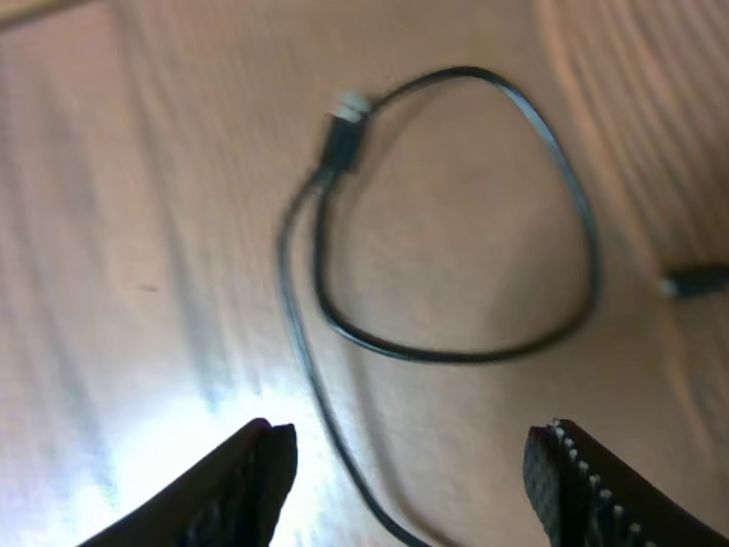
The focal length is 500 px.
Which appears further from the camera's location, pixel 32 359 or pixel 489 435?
pixel 32 359

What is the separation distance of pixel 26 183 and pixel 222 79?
105 mm

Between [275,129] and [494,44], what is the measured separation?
0.353 ft

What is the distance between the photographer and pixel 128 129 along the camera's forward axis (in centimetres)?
24.3

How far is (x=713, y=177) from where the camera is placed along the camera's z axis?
0.651ft

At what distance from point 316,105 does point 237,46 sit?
0.164 ft

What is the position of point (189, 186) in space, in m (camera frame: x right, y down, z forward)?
(-0.080, -0.040, 0.235)

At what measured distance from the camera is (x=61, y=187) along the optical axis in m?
0.245

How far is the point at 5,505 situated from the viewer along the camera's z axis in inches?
9.00

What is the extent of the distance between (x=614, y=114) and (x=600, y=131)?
0.010 metres

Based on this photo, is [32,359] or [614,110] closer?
[614,110]

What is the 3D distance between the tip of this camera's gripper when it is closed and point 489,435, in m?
0.118

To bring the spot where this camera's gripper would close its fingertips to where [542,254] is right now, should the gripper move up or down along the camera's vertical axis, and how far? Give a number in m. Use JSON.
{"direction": "up", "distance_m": 0.042}

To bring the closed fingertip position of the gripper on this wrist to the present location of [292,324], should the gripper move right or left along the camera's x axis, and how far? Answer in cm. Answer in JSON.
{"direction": "left", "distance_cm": 3.9}

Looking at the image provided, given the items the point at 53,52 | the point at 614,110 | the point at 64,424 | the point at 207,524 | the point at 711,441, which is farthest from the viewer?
the point at 53,52

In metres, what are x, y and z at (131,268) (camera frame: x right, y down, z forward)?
(-0.105, -0.002, 0.234)

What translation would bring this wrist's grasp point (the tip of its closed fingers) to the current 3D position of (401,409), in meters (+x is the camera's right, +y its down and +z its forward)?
(0.008, 0.023, 0.112)

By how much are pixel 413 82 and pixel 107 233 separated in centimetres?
15.7

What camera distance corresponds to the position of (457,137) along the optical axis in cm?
21.8

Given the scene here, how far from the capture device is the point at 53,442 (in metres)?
0.229

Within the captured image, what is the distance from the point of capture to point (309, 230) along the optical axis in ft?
0.732

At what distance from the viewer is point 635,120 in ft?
0.677

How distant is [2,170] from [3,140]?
0.015 meters

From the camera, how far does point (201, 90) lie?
0.240m

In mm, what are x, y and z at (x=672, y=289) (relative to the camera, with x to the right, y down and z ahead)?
(129, 7, 195)

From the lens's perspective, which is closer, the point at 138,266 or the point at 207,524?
the point at 207,524

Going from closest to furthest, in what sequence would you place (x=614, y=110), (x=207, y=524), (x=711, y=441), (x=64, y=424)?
(x=207, y=524) → (x=711, y=441) → (x=614, y=110) → (x=64, y=424)
